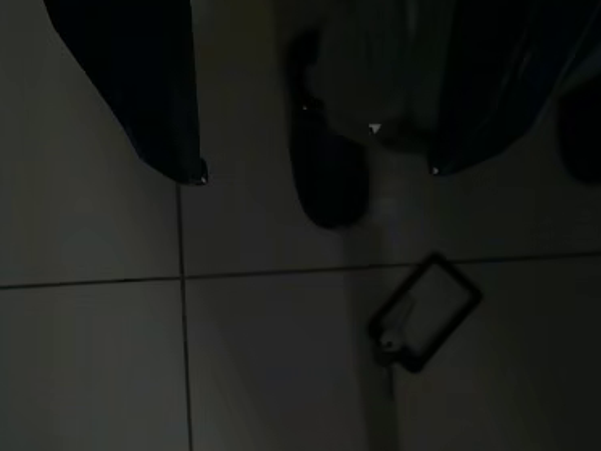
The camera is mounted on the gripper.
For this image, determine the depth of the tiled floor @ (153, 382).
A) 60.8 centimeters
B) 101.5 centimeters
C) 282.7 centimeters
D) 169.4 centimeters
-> A
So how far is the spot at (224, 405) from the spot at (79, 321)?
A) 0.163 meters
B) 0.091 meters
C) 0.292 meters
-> A
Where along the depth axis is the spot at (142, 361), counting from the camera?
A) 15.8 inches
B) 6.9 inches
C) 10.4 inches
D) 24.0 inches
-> D
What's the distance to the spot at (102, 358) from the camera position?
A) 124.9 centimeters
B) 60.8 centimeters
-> B
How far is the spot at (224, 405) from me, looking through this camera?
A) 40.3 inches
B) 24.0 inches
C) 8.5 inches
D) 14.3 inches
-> B
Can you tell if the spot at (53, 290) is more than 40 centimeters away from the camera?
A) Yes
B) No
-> A
